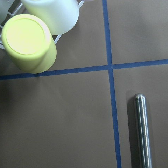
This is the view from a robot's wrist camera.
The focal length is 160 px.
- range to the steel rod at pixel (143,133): 32.6 centimeters
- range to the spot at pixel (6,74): 35.6 centimeters
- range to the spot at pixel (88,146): 34.9 centimeters
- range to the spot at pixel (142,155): 32.9 centimeters
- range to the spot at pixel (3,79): 35.7 centimeters
